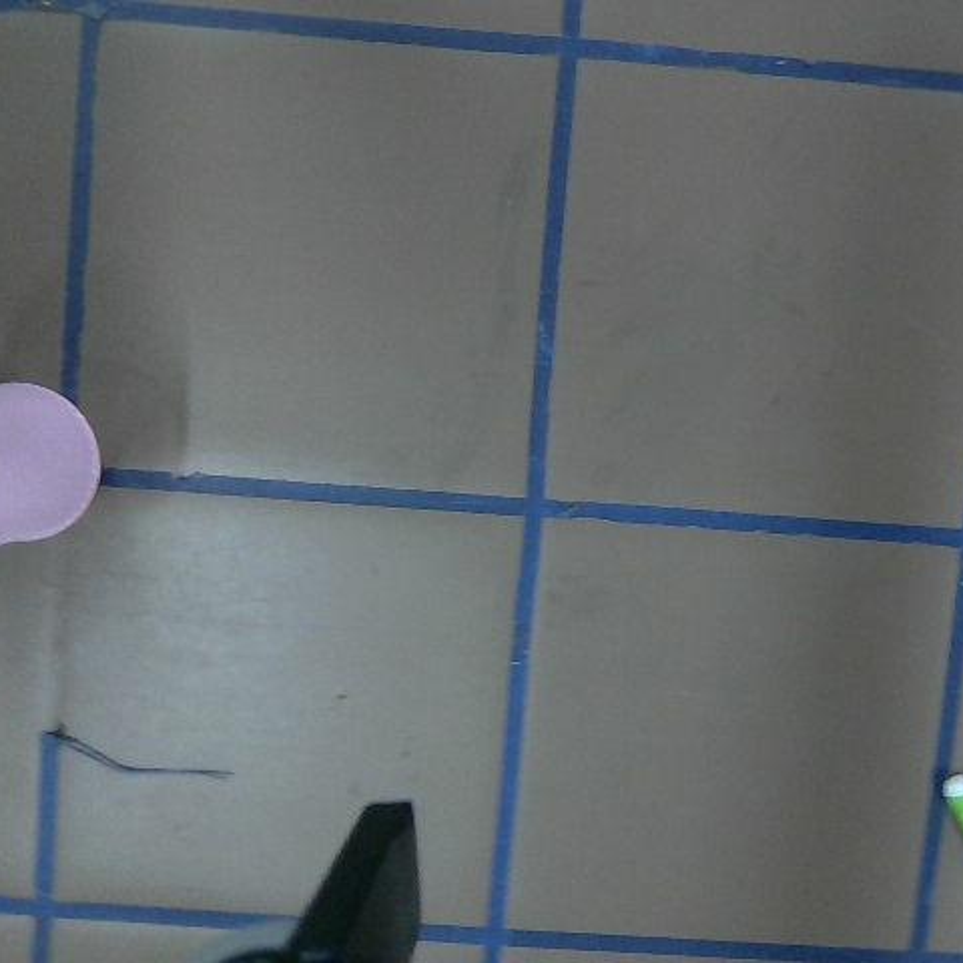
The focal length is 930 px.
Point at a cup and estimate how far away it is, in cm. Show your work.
Position in the image: (39, 450)
Endpoints: (39, 388), (39, 538)
Apparent size = 538 - 388 = 150 px
Physical size ~ 7.4 cm
Depth = focal length * physical size / apparent size = 930 * 7.4 / 150 = 45.9 cm
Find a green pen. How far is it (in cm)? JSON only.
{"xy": [961, 791], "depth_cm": 50.9}
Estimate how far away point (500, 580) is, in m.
0.502
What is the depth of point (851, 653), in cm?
51.2
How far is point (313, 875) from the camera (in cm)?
51.1
